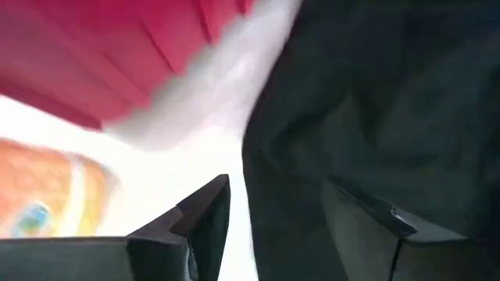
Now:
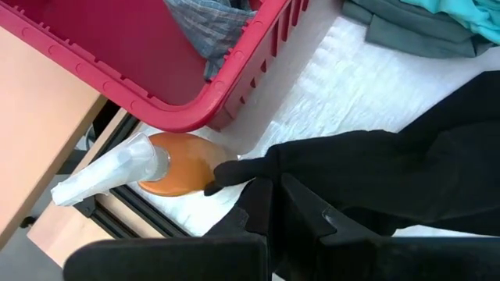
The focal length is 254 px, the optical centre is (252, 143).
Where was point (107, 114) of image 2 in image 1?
out of view
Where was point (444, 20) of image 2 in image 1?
out of view
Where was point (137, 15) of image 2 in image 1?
out of view
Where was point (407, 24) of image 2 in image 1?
out of view
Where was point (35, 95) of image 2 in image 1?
out of view
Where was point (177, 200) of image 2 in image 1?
out of view
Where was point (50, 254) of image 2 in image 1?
out of view
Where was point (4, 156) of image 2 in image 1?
out of view
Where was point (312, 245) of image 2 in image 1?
on the gripper
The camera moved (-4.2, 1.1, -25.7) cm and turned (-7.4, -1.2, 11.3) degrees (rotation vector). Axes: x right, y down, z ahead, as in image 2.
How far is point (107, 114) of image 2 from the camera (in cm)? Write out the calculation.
In image 1: out of view, so can't triangulate
Estimated depth: about 46.5 cm
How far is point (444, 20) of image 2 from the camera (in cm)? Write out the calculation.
In image 1: out of view, so can't triangulate
Estimated depth: about 36.8 cm
